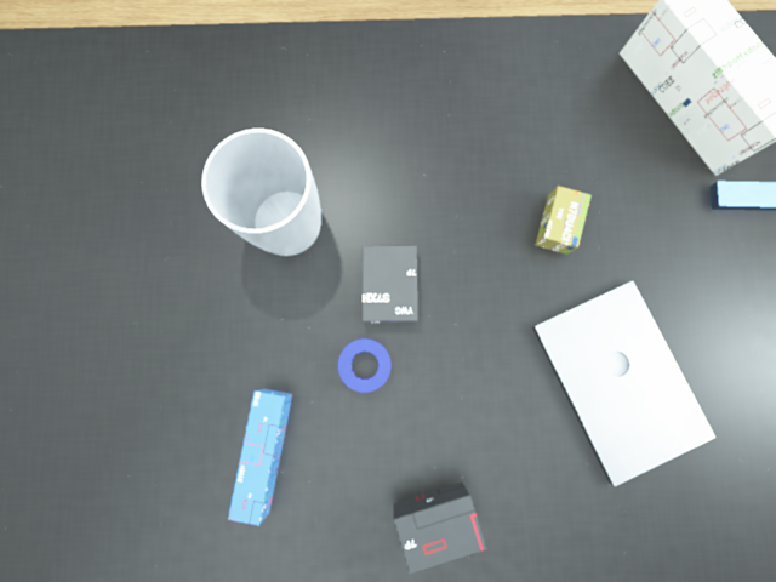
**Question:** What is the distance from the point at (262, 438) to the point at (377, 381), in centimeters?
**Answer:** ~13.7 cm

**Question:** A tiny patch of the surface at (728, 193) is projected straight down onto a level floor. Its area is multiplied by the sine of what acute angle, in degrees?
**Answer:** ~90°

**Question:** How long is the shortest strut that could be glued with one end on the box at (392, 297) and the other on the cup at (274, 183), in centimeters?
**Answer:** ~5.4 cm

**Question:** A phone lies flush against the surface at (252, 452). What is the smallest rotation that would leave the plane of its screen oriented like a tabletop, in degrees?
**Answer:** ~0°

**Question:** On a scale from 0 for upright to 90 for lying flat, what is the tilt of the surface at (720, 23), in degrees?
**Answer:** ~90°

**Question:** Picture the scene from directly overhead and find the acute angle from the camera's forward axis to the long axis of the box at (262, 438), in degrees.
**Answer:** ~10°

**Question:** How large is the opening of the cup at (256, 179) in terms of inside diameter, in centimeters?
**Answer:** ~9.5 cm

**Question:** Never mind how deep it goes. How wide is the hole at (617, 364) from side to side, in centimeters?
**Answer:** ~3.0 cm

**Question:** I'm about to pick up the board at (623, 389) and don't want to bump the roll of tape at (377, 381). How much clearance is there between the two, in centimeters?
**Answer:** ~17.1 cm

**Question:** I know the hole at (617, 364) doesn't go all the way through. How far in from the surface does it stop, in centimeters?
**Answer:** ~0.9 cm

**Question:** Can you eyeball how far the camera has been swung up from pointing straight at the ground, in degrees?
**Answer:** ~8°

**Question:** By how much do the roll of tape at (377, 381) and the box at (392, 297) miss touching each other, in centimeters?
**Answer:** ~1.9 cm

